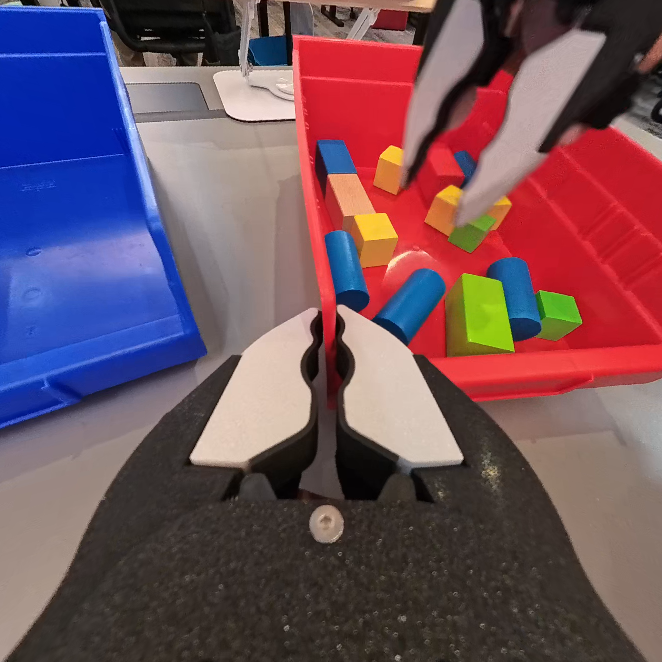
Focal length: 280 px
Pixel <414, 292> appears at a camera distance of 189 mm.
Comparing how far pixel <223, 273> and pixel <493, 92> are from the camera, the nearer is pixel <223, 273>.
Seen from the camera, pixel <355, 329> lies at a depth of 108 mm.
